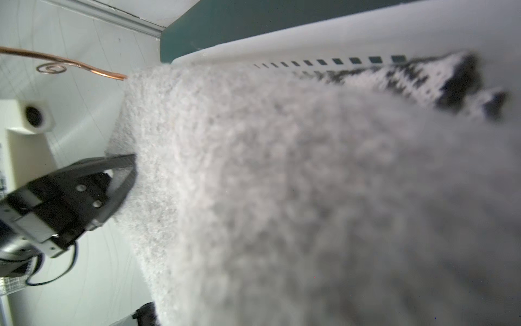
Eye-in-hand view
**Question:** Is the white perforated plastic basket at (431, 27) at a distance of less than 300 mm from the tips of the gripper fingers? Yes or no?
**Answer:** yes

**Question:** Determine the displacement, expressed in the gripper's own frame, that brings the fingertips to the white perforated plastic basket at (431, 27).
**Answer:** 67 mm right, 101 mm up, 31 mm forward

